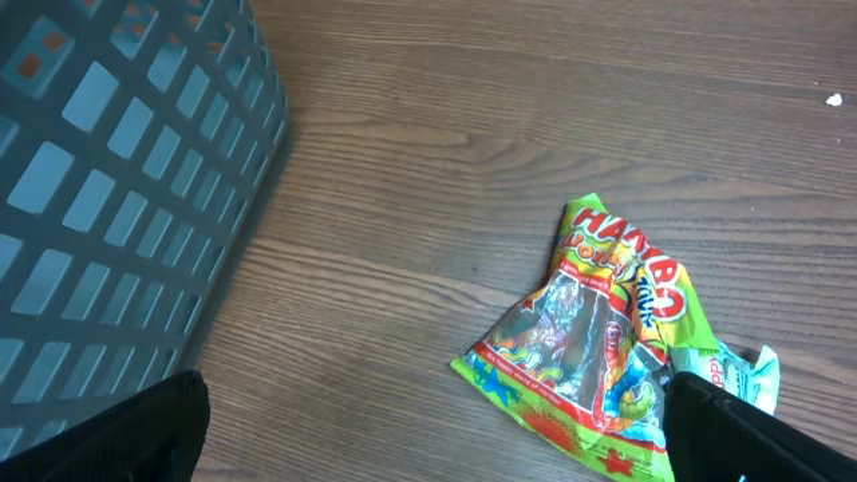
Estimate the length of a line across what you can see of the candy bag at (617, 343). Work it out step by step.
Actual span ≈ 13.5 cm
Opposite edges: (548, 439), (677, 263)
Span in pixels = √((677 − 548)² + (439 − 263)²) = 218 px
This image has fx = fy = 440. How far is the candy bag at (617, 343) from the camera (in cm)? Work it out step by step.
Distance from the camera = focal length × actual span / span in pixels = 440 × 13.5 / 218 = 27.2 cm
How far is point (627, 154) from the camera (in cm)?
34.3
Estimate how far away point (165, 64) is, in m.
0.20
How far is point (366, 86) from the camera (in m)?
0.39
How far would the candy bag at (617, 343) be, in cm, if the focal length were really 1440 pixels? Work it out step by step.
Distance from the camera = focal length × actual span / span in pixels = 1440 × 13.5 / 218 = 89.2 cm
